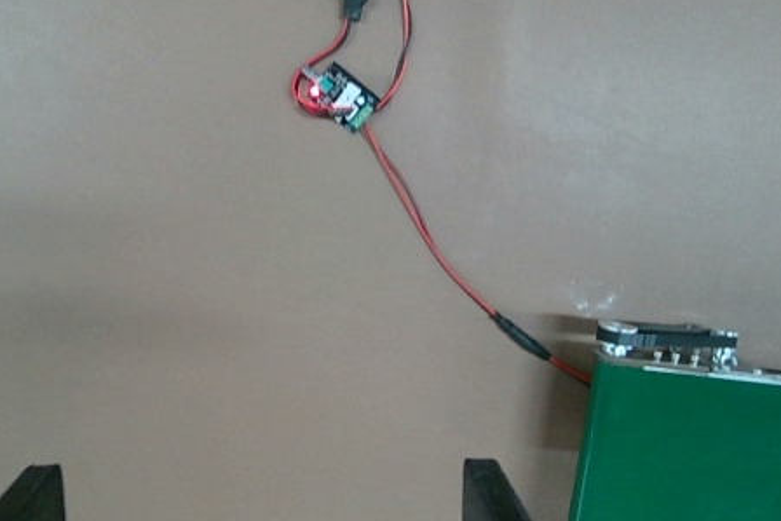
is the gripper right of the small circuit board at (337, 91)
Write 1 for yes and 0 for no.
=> 0
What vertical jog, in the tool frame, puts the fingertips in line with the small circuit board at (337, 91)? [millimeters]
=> 132 up
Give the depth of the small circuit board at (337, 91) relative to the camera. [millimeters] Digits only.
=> 534
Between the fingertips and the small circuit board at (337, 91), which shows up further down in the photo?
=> the fingertips
